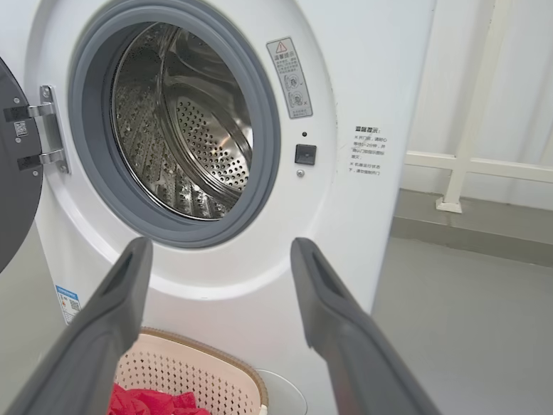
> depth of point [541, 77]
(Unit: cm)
103.1 cm.
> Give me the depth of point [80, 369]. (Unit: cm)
5.7 cm.
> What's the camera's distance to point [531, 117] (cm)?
107.5 cm.
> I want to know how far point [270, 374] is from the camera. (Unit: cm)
51.6 cm.
